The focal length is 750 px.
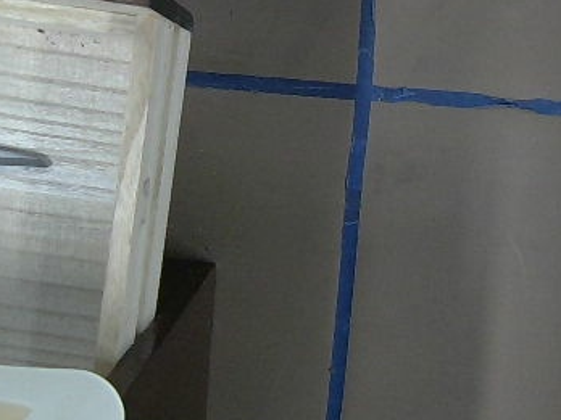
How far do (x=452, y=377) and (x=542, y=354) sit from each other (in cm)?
6.2

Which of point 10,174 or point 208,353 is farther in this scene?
point 208,353

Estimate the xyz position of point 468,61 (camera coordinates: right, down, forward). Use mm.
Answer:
(117, -93, 459)

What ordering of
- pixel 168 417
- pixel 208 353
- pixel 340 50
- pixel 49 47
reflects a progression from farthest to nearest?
pixel 208 353 → pixel 340 50 → pixel 168 417 → pixel 49 47

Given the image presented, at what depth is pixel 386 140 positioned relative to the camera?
18.59 inches

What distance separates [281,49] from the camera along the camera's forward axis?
467 mm

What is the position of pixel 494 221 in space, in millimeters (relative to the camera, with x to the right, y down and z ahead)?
(138, 8, 476)

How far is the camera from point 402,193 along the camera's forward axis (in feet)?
1.567

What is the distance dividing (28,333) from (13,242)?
1.78 inches

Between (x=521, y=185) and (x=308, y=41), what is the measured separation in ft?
0.539

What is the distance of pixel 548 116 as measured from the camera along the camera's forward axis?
461mm

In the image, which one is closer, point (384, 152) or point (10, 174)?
point (10, 174)

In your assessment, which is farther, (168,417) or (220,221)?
(220,221)

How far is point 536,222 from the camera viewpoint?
0.474 meters

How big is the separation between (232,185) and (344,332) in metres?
0.121

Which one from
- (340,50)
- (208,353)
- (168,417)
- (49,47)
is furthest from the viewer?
(208,353)

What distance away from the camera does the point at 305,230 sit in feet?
1.599

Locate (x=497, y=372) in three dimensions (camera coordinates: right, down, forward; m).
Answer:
(0.144, 0.109, 0.495)

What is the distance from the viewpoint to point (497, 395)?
498 millimetres

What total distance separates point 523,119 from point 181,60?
22.8 centimetres

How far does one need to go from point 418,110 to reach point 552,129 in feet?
0.283

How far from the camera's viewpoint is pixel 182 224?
19.41 inches

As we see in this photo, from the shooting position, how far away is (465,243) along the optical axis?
18.91 inches
